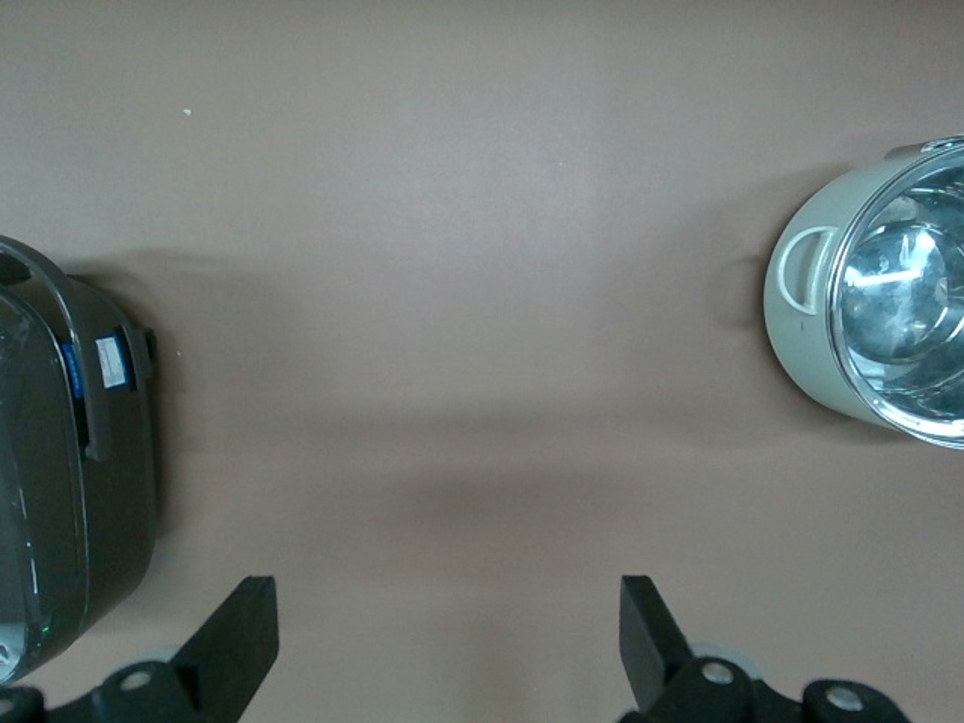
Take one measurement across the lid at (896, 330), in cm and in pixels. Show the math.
Real size ~ 19.5 cm
Edge pixels: (896, 178), (896, 425)
Size in the image = 425 - 178 = 247 px
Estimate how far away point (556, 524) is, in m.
0.627
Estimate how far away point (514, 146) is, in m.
0.576
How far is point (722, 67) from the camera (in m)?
0.559
